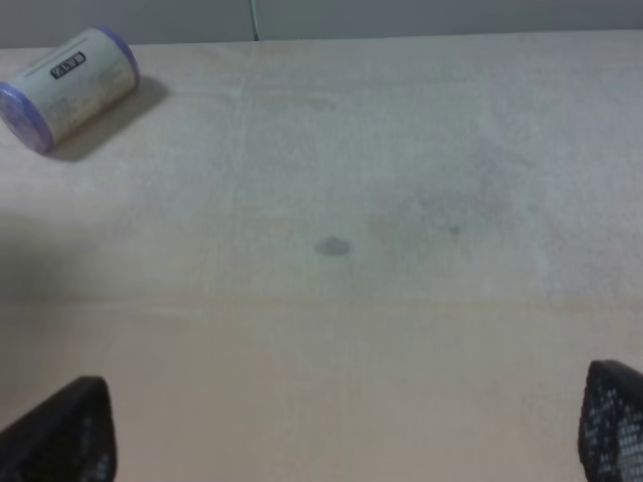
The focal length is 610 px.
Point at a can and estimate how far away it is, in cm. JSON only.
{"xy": [65, 84], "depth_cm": 53.1}
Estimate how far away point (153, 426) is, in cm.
38.3
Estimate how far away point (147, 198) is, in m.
0.513
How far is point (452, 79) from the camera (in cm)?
61.7
